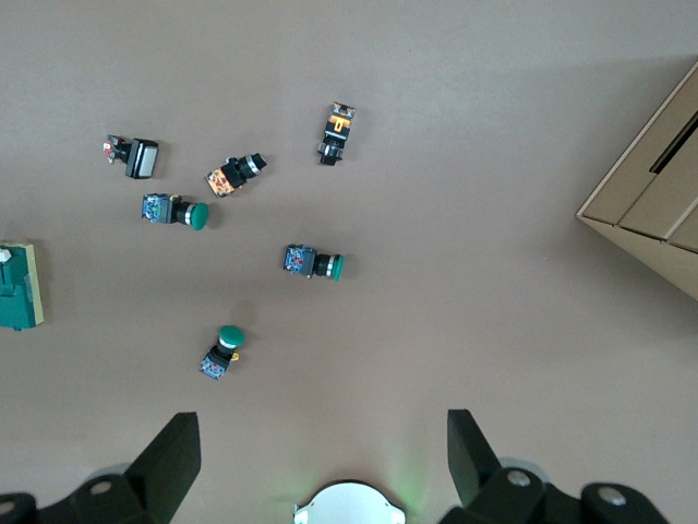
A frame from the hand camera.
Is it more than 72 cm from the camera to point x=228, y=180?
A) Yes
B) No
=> B
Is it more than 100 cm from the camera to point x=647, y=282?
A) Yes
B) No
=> B
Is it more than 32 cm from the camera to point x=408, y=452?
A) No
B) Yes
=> B
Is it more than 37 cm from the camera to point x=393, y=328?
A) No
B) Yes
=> B
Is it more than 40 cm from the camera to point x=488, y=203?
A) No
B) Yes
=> B
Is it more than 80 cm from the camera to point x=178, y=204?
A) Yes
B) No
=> B
